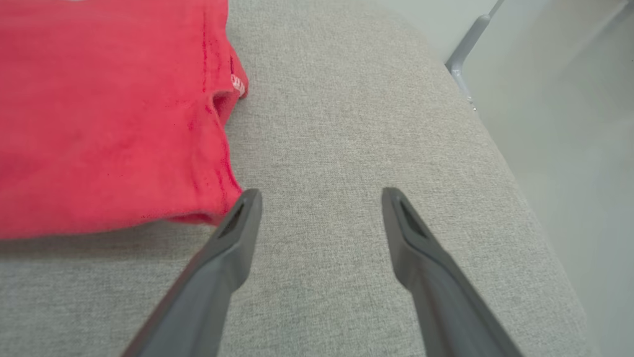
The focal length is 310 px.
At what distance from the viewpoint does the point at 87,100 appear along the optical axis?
143mm

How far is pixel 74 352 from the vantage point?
117 mm

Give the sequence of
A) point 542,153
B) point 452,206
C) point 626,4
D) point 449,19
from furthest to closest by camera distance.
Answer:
point 626,4 > point 542,153 > point 449,19 > point 452,206

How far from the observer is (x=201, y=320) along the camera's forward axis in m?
0.065

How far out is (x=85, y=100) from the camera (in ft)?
0.469

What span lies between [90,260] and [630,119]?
6.302 ft

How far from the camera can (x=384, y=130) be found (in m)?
0.239

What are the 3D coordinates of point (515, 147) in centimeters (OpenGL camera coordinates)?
(64.6, 10.0, -99.8)

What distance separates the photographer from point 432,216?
207 millimetres

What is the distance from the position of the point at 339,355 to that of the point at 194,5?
0.227 meters

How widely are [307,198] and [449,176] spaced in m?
0.119

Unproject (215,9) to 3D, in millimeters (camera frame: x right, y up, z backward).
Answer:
(-68, 115, -202)

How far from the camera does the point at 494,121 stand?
3.480ft

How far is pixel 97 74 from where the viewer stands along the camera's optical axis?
15.1 cm

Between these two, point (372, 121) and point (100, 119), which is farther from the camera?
point (372, 121)

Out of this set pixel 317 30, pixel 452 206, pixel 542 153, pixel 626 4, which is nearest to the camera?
pixel 452 206

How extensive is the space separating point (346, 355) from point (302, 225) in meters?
0.068

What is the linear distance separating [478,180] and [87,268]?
25.9 centimetres

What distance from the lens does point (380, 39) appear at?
0.322 meters

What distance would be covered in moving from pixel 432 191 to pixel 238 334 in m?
0.156

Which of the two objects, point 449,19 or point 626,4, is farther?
point 626,4

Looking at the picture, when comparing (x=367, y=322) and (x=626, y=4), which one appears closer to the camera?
(x=367, y=322)

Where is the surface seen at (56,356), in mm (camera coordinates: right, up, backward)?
(-103, -70, -115)
